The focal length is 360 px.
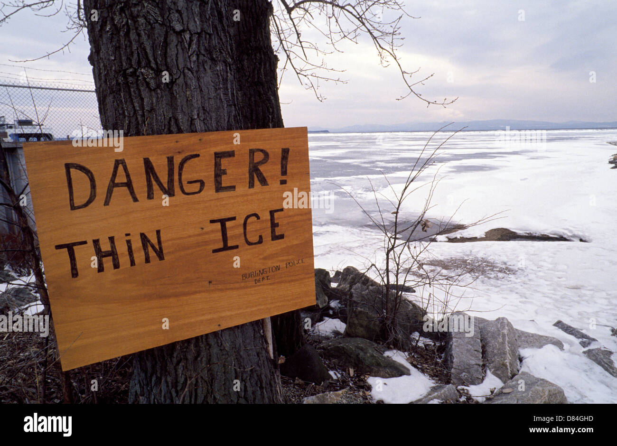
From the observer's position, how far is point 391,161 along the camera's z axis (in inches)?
932

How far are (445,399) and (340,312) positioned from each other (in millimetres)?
1679

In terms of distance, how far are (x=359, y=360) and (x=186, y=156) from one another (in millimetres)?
2305

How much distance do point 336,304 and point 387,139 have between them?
6584 cm

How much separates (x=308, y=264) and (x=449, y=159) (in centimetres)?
2527

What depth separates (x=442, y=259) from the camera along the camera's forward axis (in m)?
6.36

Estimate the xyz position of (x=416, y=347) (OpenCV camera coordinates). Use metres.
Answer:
(1.09, 1.25, 3.60)

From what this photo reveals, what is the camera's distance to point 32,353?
2068 mm

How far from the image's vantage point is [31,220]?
253 centimetres

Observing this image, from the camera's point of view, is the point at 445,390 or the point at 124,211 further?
the point at 445,390

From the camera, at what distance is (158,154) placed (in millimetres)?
1581

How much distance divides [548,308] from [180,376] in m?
4.81

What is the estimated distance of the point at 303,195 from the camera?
75.9 inches

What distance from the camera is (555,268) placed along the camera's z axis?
6.01 metres

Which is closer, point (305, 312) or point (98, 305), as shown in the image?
point (98, 305)

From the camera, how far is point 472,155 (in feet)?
91.6

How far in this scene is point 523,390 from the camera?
8.70 feet

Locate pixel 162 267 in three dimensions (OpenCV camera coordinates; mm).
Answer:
(-660, 202, 1614)

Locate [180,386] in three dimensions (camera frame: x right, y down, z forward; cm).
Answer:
(-65, 83, 182)
